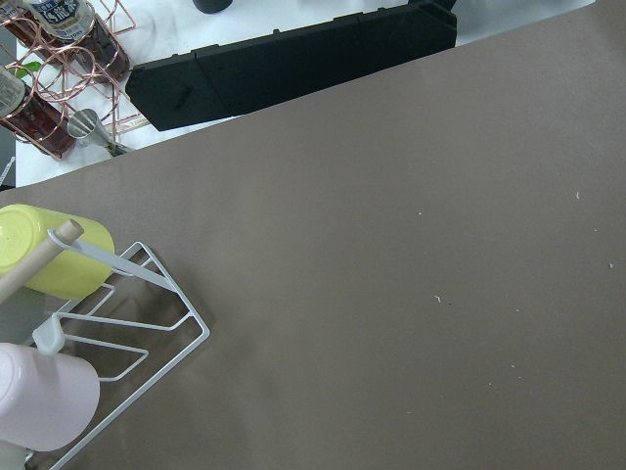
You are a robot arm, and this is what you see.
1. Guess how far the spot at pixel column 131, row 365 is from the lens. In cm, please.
45.0cm.
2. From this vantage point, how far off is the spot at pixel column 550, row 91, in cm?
46.7cm.
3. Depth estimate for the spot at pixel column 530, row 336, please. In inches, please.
15.7in.
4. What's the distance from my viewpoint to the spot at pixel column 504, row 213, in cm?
43.7cm.
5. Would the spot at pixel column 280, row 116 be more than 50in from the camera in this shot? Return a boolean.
False
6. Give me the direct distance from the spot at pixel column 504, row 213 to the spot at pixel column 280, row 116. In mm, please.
262mm.
